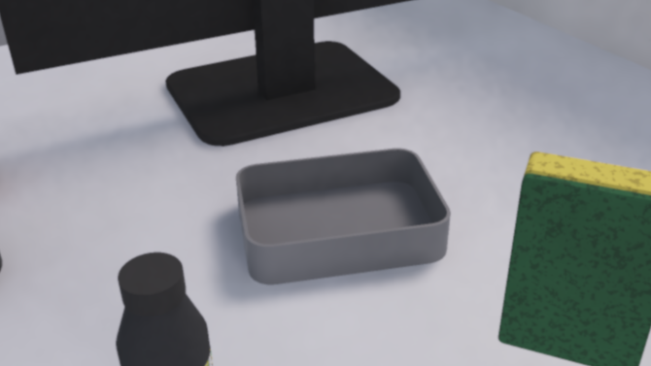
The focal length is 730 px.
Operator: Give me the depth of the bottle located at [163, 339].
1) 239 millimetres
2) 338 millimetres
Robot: 2
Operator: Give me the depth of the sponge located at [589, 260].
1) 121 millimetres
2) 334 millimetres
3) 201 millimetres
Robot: 2
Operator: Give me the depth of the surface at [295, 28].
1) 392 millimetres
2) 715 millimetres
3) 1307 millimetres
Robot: 2
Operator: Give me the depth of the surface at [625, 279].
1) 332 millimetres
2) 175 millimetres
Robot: 1
